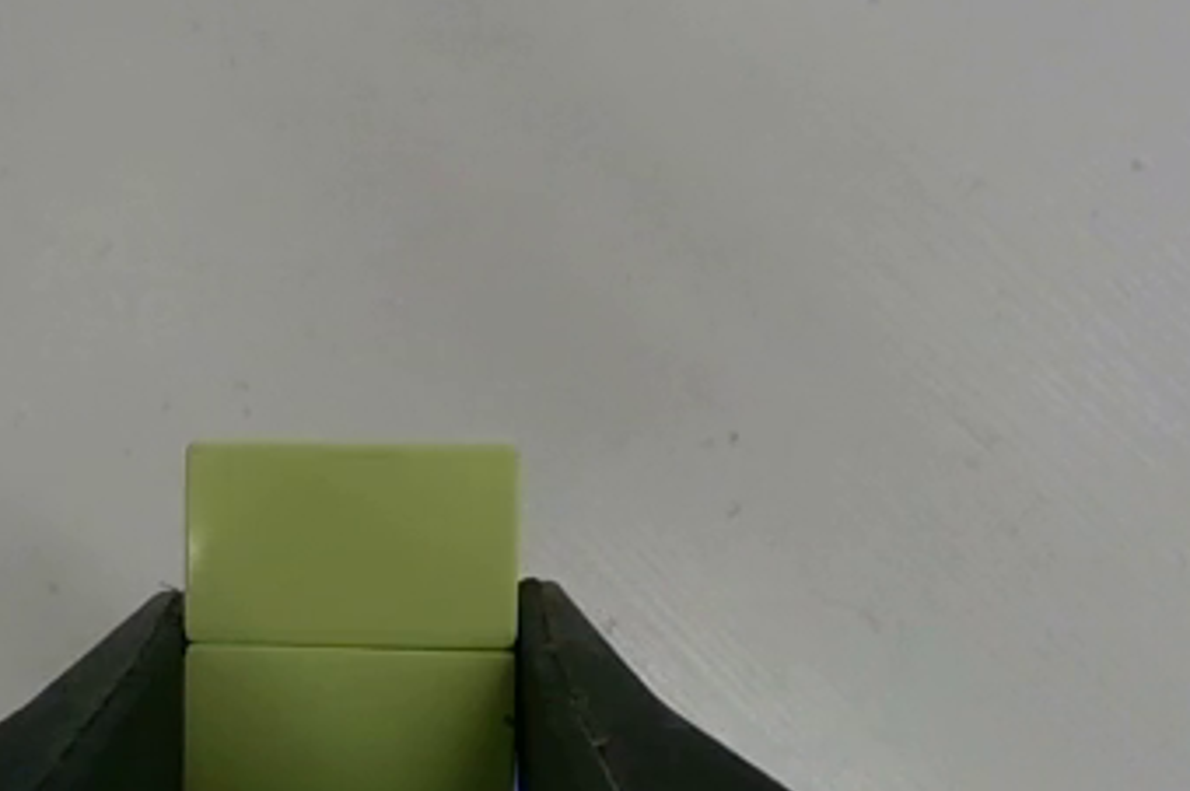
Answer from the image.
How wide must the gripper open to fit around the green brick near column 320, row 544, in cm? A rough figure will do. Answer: Looks like 2 cm.
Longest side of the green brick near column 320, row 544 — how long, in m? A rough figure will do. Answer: Somewhere around 0.03 m.
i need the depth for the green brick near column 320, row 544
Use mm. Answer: Its depth is about 130 mm.
